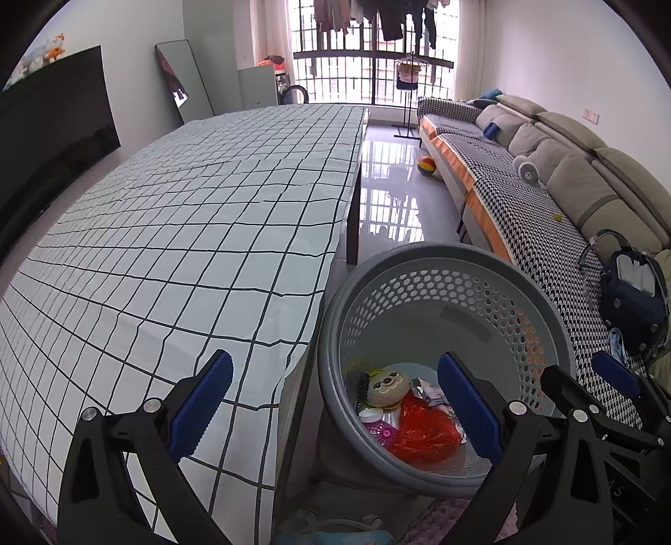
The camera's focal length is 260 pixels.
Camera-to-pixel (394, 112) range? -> I'd say 3.048 m.
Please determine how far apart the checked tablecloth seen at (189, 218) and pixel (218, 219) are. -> Straight line: 0.052 m.
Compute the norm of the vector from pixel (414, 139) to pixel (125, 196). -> Best guess: 3.185 m.
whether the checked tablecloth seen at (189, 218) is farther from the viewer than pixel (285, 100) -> nope
